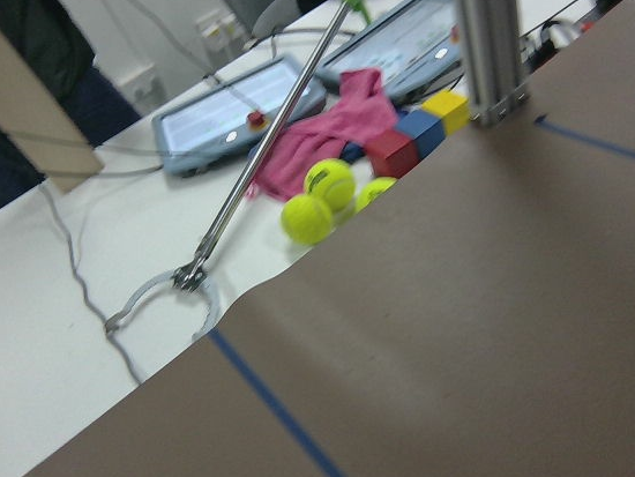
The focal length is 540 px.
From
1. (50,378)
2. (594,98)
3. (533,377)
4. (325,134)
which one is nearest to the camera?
(533,377)

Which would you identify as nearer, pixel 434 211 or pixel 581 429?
pixel 581 429

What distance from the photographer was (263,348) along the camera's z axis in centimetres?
47.1

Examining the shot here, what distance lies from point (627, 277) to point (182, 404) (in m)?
0.372

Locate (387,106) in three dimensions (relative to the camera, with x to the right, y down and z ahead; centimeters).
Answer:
(10.4, -19.6, 79.6)

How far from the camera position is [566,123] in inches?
22.10

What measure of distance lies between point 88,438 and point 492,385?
13.27 inches

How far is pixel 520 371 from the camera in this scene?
389mm

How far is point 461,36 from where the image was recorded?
55.6cm

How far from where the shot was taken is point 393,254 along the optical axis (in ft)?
1.650

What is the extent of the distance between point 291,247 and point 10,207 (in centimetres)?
63.2

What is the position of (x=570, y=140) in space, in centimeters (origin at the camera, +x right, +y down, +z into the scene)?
(25.5, -9.9, 54.1)

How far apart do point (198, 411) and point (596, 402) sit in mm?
299

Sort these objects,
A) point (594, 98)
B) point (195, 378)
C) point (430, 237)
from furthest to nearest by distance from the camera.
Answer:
1. point (594, 98)
2. point (430, 237)
3. point (195, 378)

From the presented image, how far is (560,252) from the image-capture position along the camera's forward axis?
1.475ft

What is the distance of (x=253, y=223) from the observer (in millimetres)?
753

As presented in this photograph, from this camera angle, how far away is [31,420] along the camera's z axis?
627mm

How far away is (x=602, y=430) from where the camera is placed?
1.136 ft

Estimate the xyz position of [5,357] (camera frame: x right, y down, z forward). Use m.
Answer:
(-0.423, 0.161, 0.721)

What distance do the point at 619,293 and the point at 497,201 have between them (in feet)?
0.464

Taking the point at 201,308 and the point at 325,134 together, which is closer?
the point at 201,308

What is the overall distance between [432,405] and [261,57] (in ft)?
2.914
